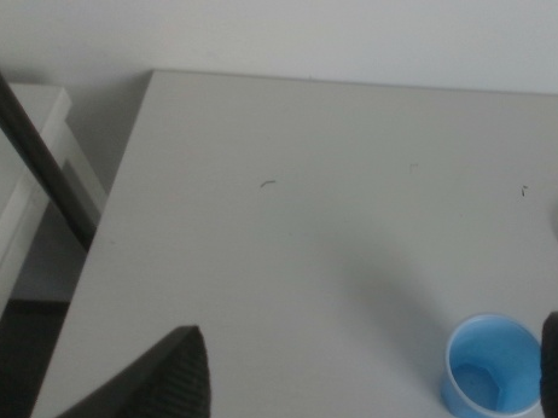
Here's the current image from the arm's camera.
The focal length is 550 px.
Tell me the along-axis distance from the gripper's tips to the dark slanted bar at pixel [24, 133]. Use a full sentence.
Only counting the approach direction, the dark slanted bar at pixel [24, 133] is forward of the fingertip plane by 29.9 cm.
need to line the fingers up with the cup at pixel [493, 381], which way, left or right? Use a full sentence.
With the gripper as reference, the cup at pixel [493, 381] sits to the right.
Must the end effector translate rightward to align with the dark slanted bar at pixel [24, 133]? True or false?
False.
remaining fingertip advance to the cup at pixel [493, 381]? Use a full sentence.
Along the gripper's pointing direction, the cup at pixel [493, 381] lies ahead of the fingertips by 26.5 cm.
